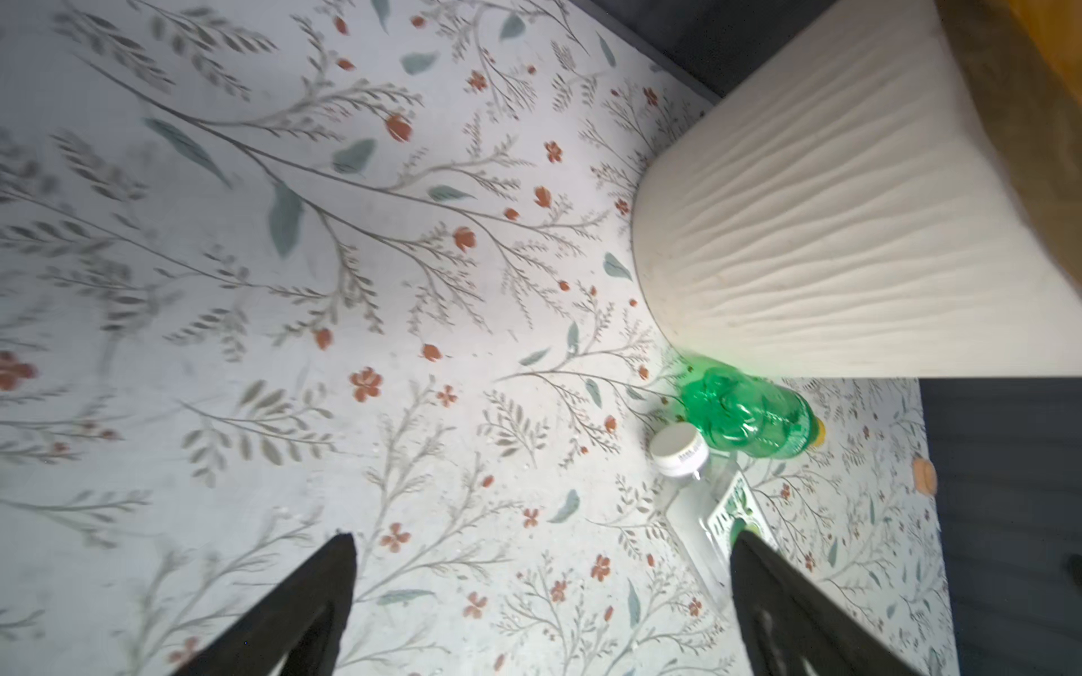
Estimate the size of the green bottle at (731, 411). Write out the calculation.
True span ≈ 12.4 cm
Edges: (681, 392), (816, 444)
Span in pixels = √((816 - 681)² + (444 - 392)²) = 145 px
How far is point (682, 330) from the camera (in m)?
0.31
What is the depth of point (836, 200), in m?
0.19
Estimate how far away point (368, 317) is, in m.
0.21
